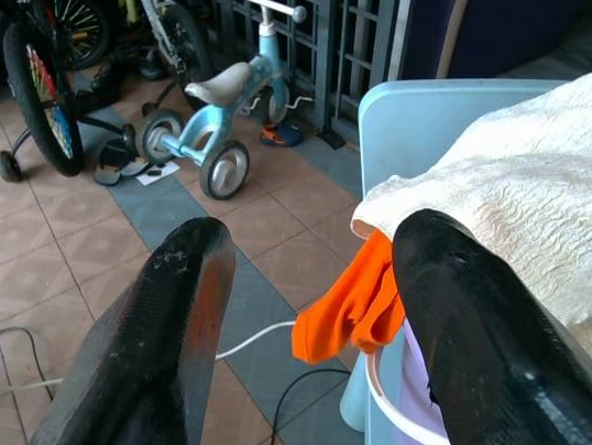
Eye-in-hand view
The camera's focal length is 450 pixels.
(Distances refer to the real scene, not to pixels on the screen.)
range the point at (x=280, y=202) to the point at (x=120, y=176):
0.49 m
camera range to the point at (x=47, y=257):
1.11 m
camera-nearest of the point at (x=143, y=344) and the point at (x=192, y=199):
the point at (x=143, y=344)
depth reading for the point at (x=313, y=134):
1.45 m
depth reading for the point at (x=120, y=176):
1.31 m
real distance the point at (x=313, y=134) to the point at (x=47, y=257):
0.85 m
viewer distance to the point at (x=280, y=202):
1.23 m
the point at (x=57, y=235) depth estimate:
1.16 m
